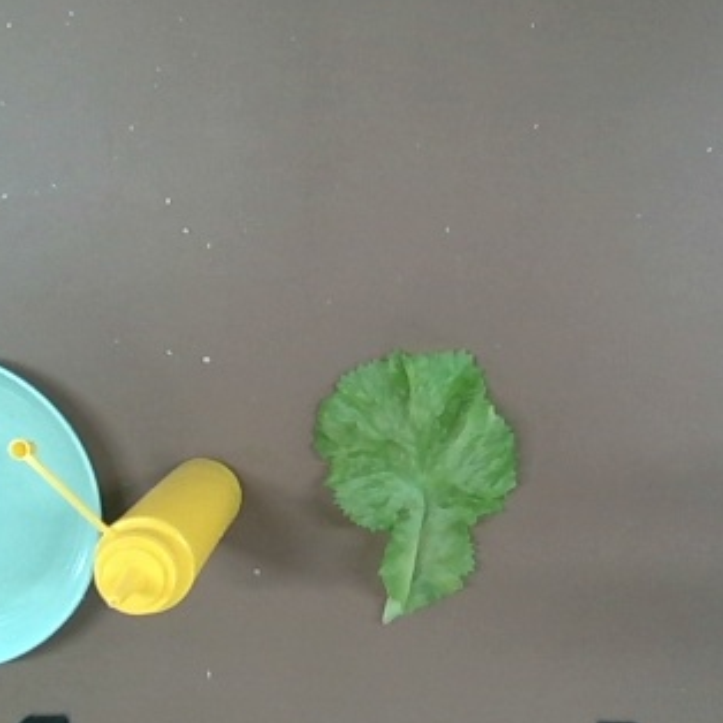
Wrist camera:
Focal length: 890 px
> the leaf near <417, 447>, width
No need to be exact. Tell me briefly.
Looks like 11 cm.
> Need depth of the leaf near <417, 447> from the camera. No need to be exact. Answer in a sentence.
It's 54 cm away.
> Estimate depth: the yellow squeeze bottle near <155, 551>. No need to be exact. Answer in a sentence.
I'd say 40 cm.
